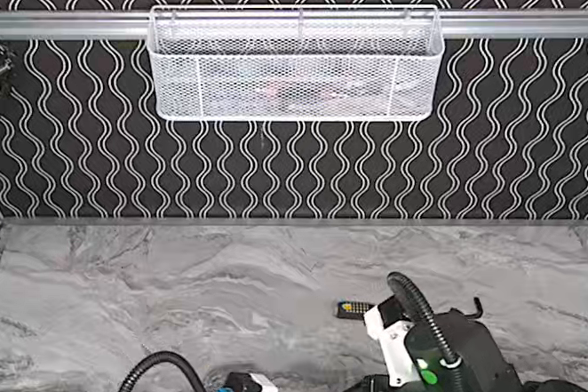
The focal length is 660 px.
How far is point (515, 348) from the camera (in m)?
1.06
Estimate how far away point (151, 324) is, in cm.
108.2
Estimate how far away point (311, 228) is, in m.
1.22
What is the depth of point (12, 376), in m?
1.02
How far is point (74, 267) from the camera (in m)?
1.16
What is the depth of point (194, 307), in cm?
110.5
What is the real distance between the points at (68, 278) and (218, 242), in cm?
26.8
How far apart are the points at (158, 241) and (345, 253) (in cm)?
33.8
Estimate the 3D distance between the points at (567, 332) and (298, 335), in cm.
43.1
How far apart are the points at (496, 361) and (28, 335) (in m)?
0.78
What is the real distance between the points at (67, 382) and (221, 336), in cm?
24.6
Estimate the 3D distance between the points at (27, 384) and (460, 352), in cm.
73.6
